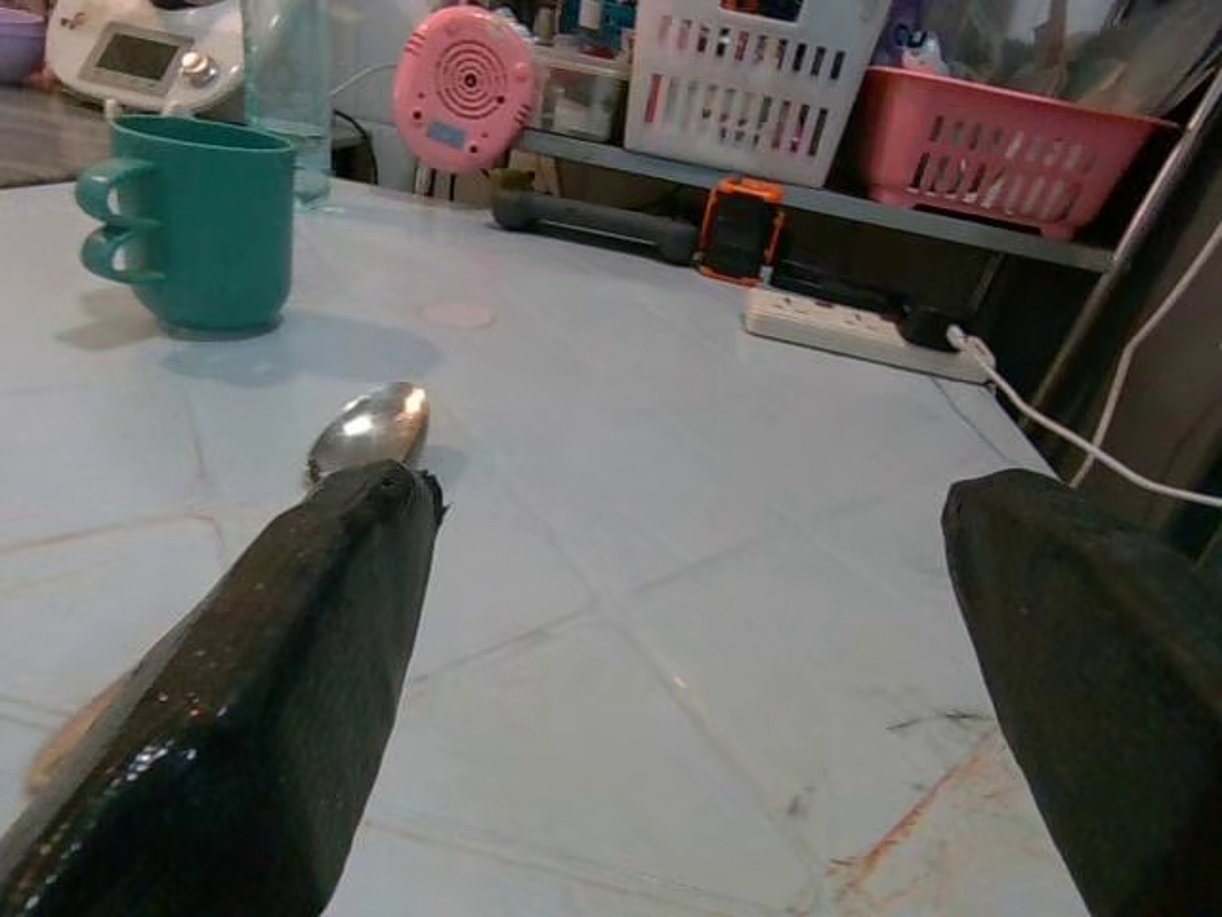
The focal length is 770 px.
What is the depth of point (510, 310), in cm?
52.3
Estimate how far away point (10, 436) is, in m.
0.282
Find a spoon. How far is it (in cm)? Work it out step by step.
Position in the image: (365, 430)
Edge pixels: (315, 442), (427, 420)
Span in pixels = sqrt((427 - 315)^2 + (442 - 420)^2) = 114 px
Real span: about 4.3 cm
Depth = focal length * real span / span in pixels = 770 * 4.3 / 114 = 29.0 cm
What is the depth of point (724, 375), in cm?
49.1
